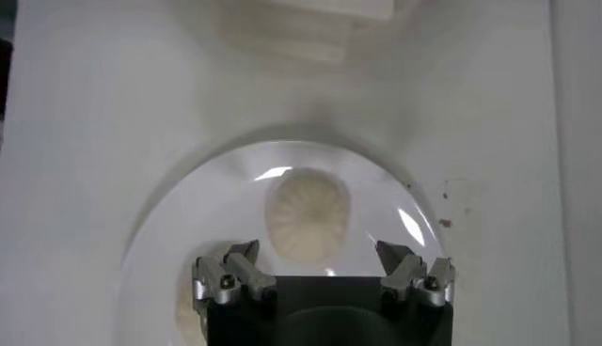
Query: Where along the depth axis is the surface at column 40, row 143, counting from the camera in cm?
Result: Approximately 29.7 centimetres
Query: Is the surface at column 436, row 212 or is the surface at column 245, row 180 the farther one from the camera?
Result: The surface at column 436, row 212
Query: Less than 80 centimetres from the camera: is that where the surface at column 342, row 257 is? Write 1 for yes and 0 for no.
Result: 1
